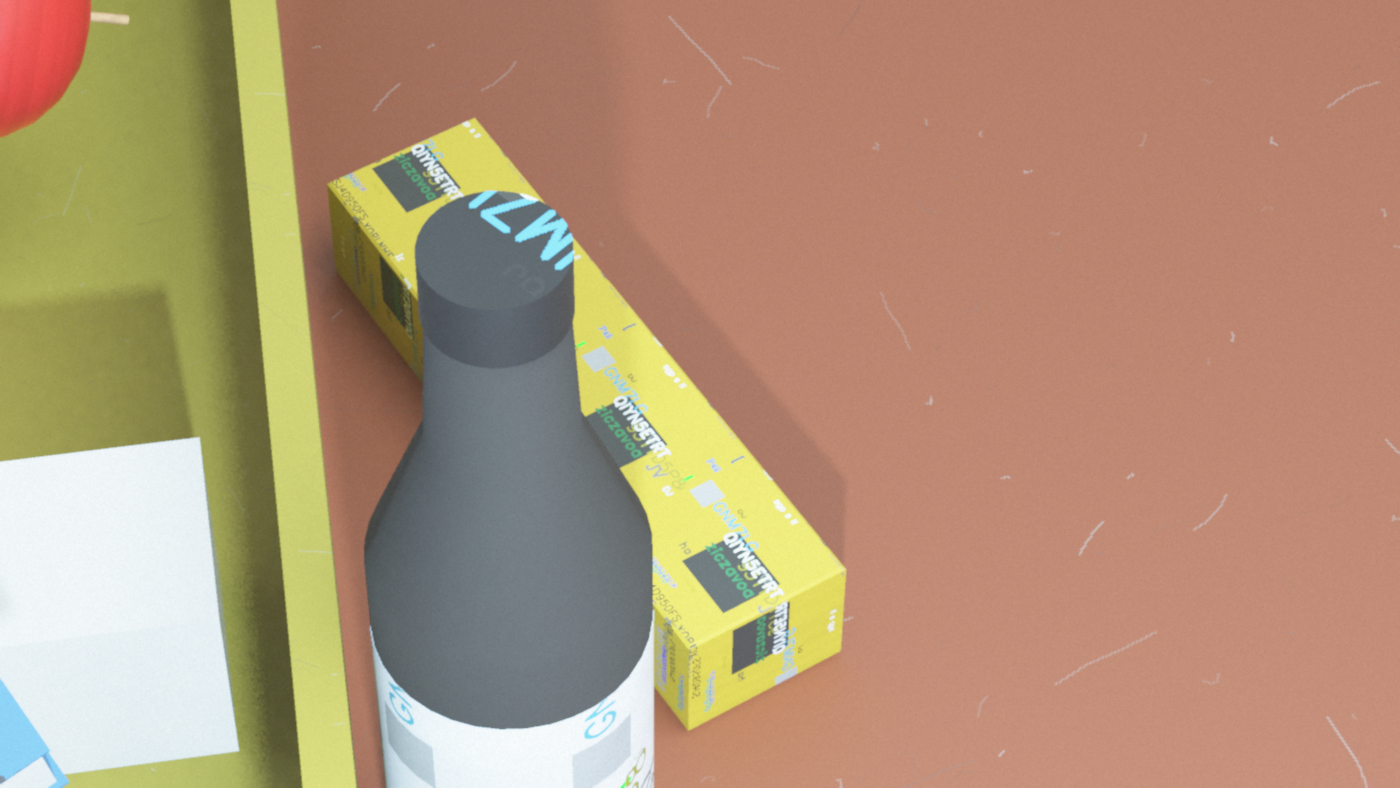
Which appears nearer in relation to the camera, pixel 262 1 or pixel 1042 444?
pixel 262 1

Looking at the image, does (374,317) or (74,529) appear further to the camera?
(374,317)

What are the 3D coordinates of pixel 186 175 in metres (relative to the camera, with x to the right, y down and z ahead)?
(-0.140, -0.060, 1.030)

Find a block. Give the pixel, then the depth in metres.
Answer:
[115, 606], 0.871 metres

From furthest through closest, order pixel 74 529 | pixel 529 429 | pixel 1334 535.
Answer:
pixel 1334 535 > pixel 74 529 > pixel 529 429

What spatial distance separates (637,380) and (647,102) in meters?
0.135

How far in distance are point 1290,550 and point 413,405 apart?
0.751 ft

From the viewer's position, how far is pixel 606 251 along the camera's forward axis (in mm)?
1018

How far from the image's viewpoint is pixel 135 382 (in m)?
0.984

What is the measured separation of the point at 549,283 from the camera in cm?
70.5

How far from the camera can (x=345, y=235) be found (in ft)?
3.252

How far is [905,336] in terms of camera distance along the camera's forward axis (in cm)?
100.0

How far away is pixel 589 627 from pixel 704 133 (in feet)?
1.006

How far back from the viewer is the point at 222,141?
40.89 inches

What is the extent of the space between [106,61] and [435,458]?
1.147ft

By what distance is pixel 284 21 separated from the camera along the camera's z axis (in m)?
1.072

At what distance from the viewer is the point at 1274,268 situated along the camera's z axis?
3.336ft

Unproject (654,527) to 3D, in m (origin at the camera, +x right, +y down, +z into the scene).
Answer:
(-0.011, 0.032, 0.915)
